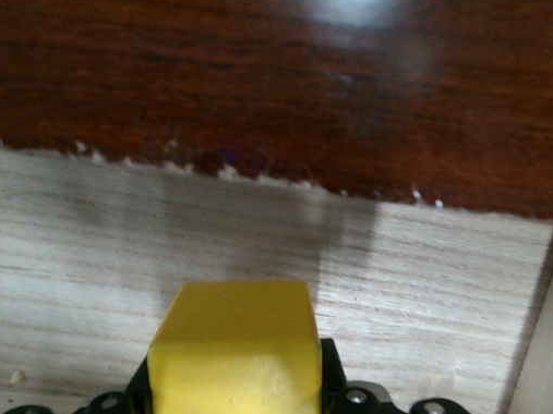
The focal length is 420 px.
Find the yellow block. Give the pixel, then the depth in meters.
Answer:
(233, 373), 0.119 meters

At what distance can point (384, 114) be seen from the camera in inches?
3.17

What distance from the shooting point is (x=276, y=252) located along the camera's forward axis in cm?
17.8

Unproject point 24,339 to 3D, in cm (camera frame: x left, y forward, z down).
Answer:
(11.0, 18.1, 5.8)

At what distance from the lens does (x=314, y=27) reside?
0.254ft

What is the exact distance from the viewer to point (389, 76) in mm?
79

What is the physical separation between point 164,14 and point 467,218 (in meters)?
0.15

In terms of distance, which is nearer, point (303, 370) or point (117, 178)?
point (303, 370)

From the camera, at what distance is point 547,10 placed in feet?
0.26

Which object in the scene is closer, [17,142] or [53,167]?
[17,142]

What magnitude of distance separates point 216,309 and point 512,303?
131 mm

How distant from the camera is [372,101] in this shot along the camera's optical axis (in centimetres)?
8.0

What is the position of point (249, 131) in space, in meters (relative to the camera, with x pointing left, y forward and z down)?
(0.005, 0.081, -0.014)

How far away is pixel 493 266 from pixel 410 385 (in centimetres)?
6.5

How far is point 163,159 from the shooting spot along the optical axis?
0.08 meters

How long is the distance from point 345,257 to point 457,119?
0.347ft

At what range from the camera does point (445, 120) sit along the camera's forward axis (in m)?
0.08

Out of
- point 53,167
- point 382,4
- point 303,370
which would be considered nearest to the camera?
point 382,4
